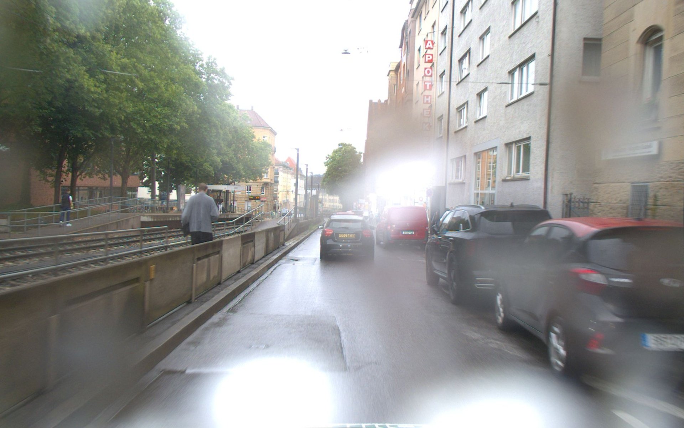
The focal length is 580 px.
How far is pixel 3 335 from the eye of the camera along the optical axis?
141 inches

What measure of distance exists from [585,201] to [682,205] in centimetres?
679

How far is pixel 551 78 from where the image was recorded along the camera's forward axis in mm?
18264

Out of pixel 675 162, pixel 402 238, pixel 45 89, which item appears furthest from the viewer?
pixel 45 89

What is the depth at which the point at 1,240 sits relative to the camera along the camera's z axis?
18673 mm

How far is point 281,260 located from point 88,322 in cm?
1305

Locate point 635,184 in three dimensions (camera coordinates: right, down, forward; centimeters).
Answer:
(646, -56, 1292)

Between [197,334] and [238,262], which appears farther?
[238,262]

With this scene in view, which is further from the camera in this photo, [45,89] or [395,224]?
[45,89]

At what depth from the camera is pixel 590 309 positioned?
198 inches

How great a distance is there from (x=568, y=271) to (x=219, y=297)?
600cm

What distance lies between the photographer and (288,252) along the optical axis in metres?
20.3

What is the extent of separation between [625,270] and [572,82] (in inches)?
525

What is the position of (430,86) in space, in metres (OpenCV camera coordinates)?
(5.54, -7.91, 38.65)

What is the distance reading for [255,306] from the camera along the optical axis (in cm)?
980

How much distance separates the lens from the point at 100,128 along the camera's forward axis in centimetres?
3627

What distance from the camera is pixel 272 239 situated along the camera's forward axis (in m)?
18.4

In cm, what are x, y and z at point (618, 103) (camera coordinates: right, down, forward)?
(652, -244, 1385)

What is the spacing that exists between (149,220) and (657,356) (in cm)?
3144

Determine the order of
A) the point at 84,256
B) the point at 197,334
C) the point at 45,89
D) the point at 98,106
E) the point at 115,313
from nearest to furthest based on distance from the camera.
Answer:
the point at 115,313, the point at 197,334, the point at 84,256, the point at 45,89, the point at 98,106

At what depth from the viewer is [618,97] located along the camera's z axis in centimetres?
1387

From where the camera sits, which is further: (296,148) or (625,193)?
(296,148)

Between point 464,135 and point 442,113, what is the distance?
19.1ft
